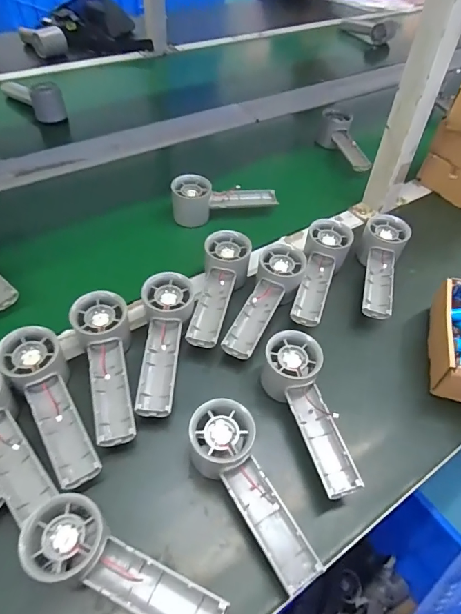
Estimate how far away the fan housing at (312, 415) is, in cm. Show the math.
Endpoints: (280, 331), (333, 501)
Physical size ≈ 17.1 cm
Size in the image = √((333 - 280)² + (501 - 331)²) = 178 px
Focal length ≈ 420 px
Distance from the camera = focal length · physical size / size in the image = 420 · 17.1 / 178 = 40.3 cm
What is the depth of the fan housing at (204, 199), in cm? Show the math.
Endpoints: (171, 202), (278, 202)
Physical size ≈ 15.9 cm
Size in the image = 278 - 171 = 107 px
Distance from the camera = focal length · physical size / size in the image = 420 · 15.9 / 107 = 62.4 cm
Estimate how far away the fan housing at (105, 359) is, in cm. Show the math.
Endpoints: (93, 291), (126, 443)
Physical size ≈ 15.6 cm
Size in the image = √((126 - 93)² + (443 - 291)²) = 156 px
Distance from the camera = focal length · physical size / size in the image = 420 · 15.6 / 156 = 42.0 cm
